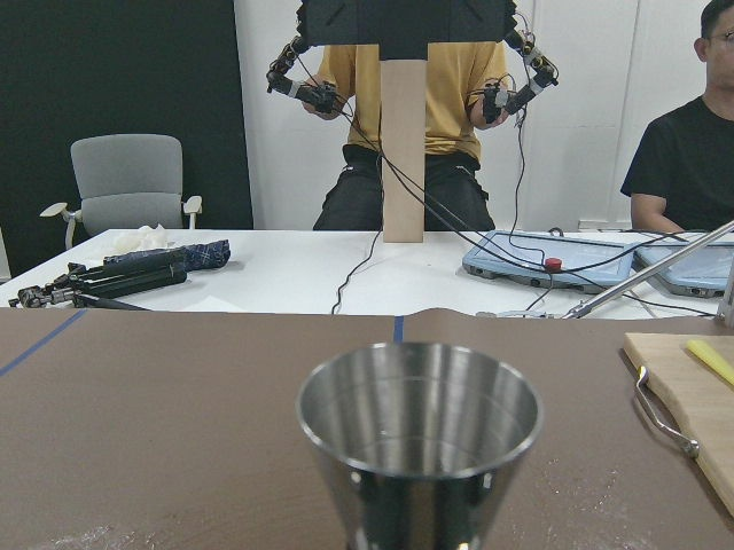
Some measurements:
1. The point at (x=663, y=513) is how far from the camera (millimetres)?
355 mm
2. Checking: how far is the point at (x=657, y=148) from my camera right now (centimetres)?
154.0 cm
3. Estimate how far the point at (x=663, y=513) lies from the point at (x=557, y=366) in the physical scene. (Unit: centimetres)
18.9 cm
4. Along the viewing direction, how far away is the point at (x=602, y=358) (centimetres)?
54.2 cm
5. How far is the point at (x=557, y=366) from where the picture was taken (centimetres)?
53.0 cm
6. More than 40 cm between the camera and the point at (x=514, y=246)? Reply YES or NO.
YES
